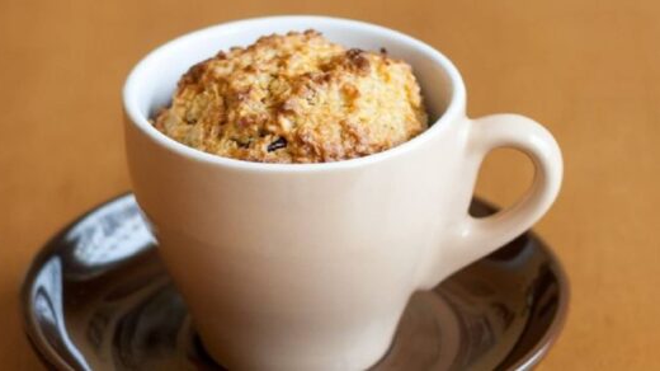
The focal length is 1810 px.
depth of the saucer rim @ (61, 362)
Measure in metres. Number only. 0.452
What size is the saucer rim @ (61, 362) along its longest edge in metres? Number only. 0.140
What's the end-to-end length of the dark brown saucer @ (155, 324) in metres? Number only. 0.148
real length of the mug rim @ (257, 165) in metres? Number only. 0.085
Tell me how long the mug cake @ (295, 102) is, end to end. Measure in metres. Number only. 0.067
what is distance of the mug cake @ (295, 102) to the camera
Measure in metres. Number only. 0.451
